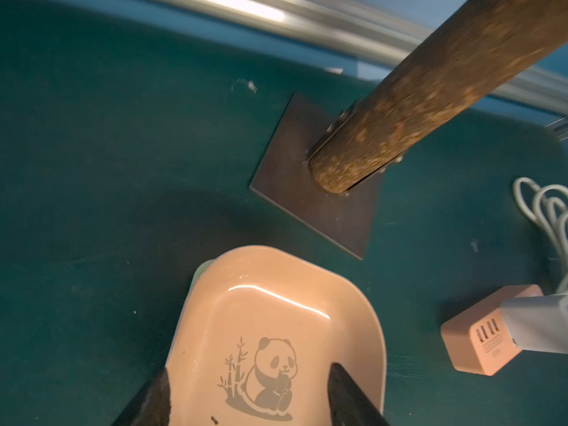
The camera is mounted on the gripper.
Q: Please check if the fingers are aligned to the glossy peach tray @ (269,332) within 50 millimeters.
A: No
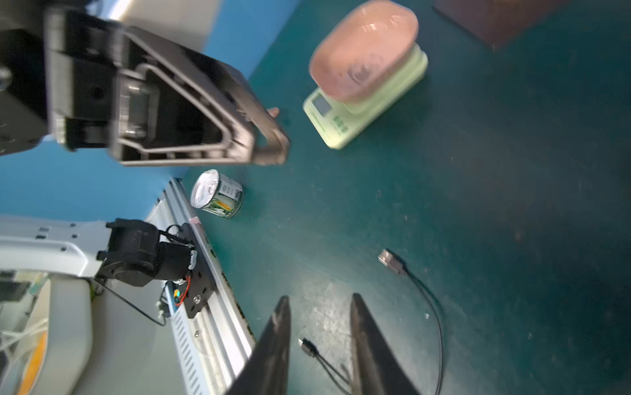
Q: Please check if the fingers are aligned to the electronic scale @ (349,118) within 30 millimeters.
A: No
